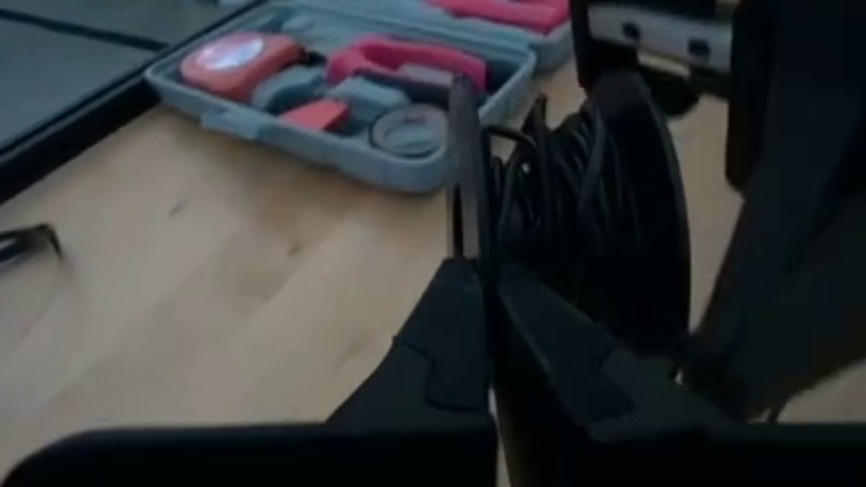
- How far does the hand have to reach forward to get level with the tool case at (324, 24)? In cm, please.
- 33.1 centimeters
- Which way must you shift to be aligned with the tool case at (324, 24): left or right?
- left
